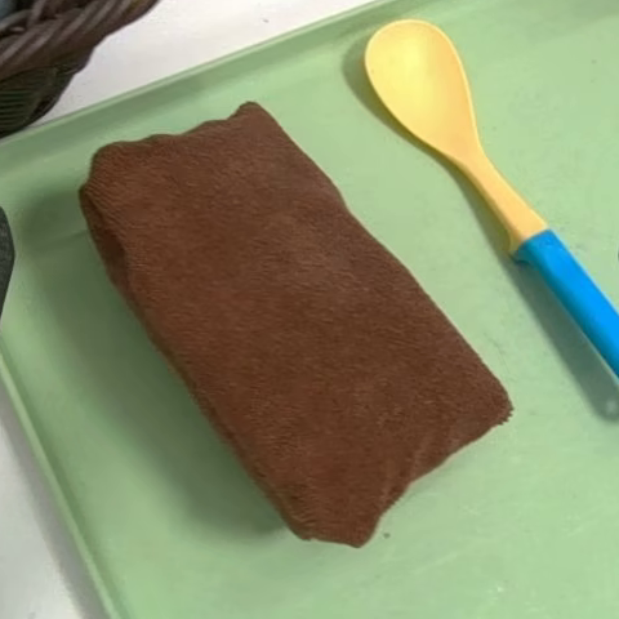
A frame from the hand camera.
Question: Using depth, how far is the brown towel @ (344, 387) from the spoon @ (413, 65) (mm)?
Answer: Around 167 mm.

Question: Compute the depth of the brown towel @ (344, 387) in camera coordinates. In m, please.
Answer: Around 0.229 m.

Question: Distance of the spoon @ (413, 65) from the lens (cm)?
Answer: Around 34.3 cm.

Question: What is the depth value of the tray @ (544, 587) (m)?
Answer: Around 0.272 m.

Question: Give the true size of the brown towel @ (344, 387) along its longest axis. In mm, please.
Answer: Around 128 mm.

